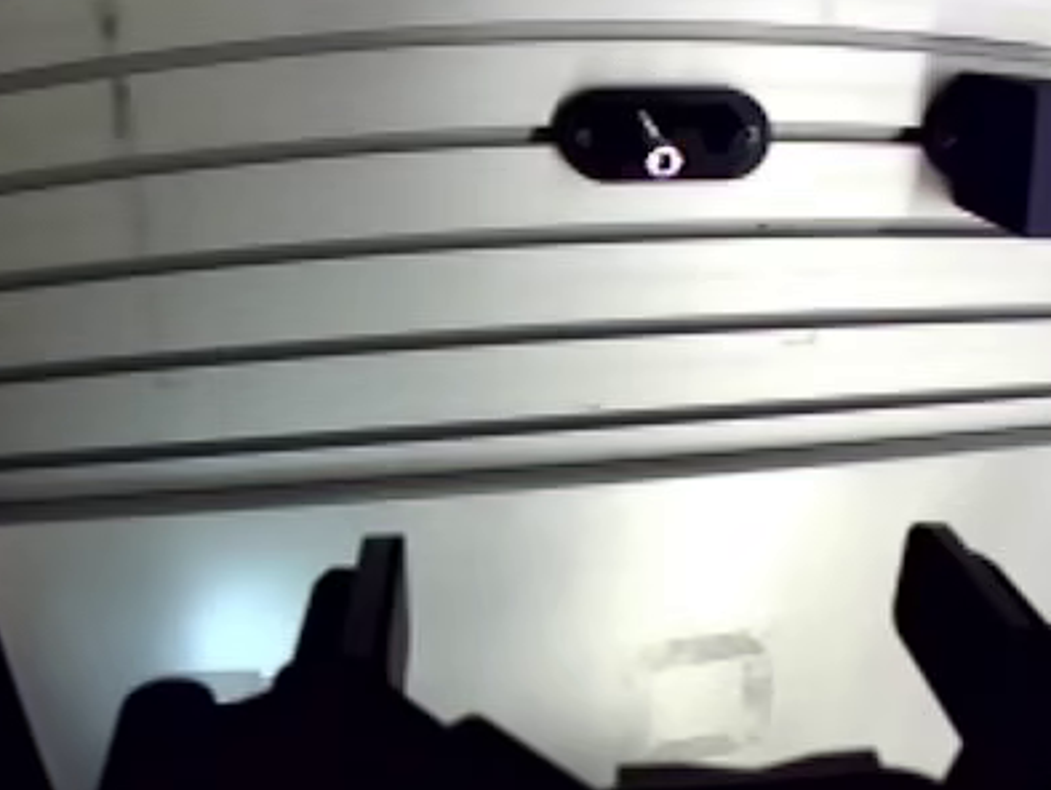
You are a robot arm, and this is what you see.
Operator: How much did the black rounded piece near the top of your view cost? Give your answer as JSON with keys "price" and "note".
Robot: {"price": null, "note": "I can't tell the price from the image."}
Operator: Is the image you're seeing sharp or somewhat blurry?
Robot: It's somewhat blurry, with little fine detail visible.
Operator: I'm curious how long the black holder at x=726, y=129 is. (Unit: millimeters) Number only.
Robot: 116
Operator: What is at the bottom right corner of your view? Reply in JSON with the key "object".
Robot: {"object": "a dark gripper finger"}
